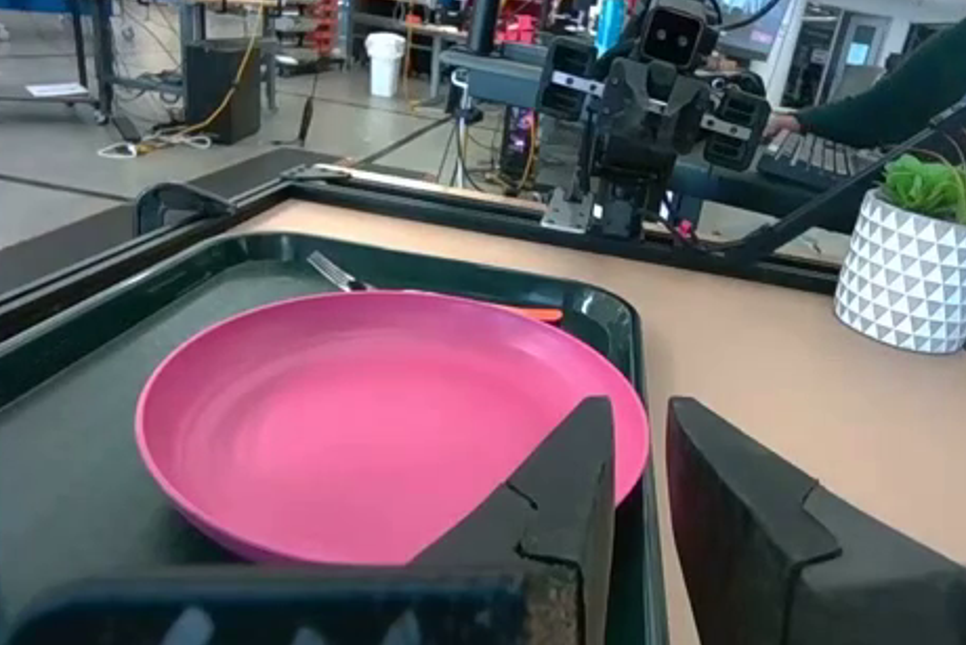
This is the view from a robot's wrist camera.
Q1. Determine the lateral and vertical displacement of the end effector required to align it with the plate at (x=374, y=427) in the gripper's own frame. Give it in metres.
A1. left 0.126 / down 0.137

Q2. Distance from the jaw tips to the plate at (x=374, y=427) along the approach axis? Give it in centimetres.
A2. 23.8

